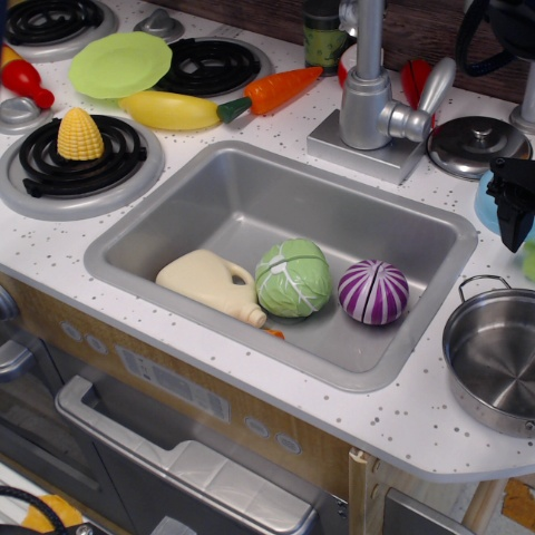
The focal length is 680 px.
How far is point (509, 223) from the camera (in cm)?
44.6
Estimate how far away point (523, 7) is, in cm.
23.4
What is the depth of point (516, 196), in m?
0.43
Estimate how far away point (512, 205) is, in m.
0.43
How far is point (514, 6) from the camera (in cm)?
23.3
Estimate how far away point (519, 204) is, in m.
0.43
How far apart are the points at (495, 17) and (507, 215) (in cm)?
18.8
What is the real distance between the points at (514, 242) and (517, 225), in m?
0.02
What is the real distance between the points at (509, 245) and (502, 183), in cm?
4.7
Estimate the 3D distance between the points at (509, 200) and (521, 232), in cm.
4.7
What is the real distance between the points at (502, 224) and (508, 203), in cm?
2.3
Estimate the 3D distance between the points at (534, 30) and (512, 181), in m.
0.17
